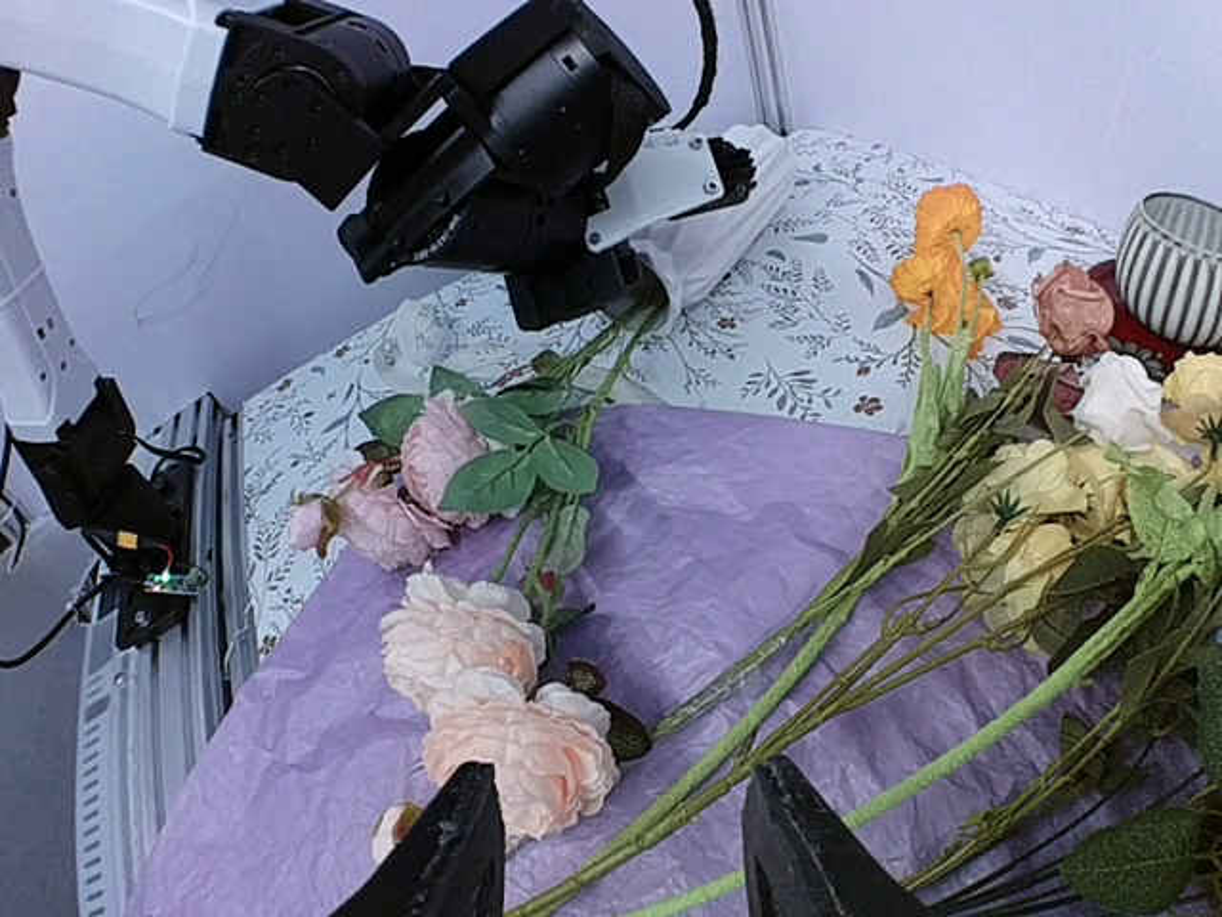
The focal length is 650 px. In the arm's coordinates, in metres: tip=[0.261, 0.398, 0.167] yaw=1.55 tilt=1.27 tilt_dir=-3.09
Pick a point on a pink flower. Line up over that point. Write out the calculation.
Pink flower: at (545, 744)
Where the gripper would land: (717, 892)
Gap right in the image ~ -0.052 m
Gap up in the image ~ 0.053 m
Image right, in the arm's axes = (cos(yaw), sin(yaw)) = (cos(1.55), sin(1.55)) = (0.021, 1.000)
Image up, in the arm's axes = (-sin(yaw), cos(yaw)) = (-1.000, 0.021)
Move = gap right * image right + gap up * image up = -0.052 * (0.021, 1.000) + 0.053 * (-1.000, 0.021) = (-0.054, -0.051) m
New position = tip + move = (0.261, 0.398) + (-0.054, -0.051) = (0.207, 0.347) m
Length of the move = sqrt((-0.054)**2 + (-0.051)**2) = 0.074 m
Lined up to begin with (within 0.02 m)? 0.074 >= 0.02, so no
